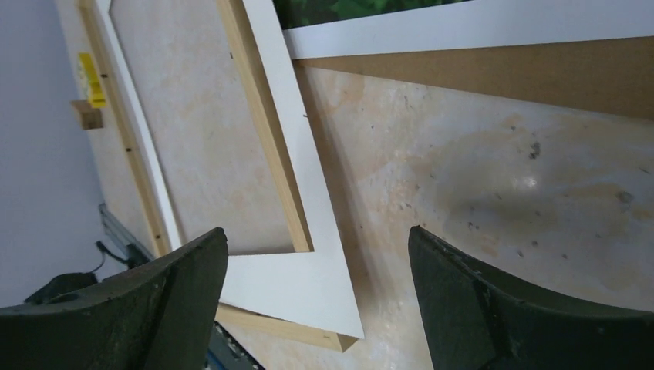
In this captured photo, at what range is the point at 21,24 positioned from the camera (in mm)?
592

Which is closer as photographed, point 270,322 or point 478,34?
point 478,34

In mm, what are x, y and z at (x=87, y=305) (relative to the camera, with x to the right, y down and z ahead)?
(-47, 23, 65)

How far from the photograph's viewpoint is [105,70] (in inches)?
17.37

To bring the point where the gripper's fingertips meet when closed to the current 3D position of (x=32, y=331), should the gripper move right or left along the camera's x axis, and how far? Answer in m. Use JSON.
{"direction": "left", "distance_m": 0.039}

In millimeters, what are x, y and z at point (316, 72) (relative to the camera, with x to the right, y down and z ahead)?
(-6, -64, 184)

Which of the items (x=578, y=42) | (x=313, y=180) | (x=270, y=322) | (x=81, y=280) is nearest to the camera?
(x=578, y=42)

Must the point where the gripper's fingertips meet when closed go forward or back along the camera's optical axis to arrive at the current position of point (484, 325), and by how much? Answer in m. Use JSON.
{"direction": "back", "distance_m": 0.071}

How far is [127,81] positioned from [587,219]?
0.47 m

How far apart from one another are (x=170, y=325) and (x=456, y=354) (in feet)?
0.26

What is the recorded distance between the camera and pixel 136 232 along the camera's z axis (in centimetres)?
57.5

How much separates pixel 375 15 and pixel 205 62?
16.8 cm

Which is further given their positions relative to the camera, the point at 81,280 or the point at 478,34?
the point at 81,280

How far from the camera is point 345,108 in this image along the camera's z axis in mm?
176

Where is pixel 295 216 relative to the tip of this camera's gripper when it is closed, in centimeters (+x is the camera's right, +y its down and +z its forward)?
(-1.6, -0.2, 5.9)

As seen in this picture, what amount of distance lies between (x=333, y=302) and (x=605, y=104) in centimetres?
16.0

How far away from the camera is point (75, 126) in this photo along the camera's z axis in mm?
682

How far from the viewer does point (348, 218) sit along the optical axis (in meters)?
0.20

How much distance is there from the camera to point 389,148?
16.3 centimetres

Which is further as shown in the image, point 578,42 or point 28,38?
point 28,38

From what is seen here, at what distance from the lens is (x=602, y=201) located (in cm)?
10.8

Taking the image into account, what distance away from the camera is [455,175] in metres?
0.14

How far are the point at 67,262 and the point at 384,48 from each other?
869 mm

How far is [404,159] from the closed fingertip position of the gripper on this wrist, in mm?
53

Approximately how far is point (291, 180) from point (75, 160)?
70.8 cm

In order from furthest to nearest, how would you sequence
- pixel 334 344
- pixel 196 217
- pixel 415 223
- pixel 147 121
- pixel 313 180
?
pixel 147 121, pixel 196 217, pixel 334 344, pixel 313 180, pixel 415 223

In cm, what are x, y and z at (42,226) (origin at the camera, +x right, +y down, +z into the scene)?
(-59.1, 8.1, 68.4)
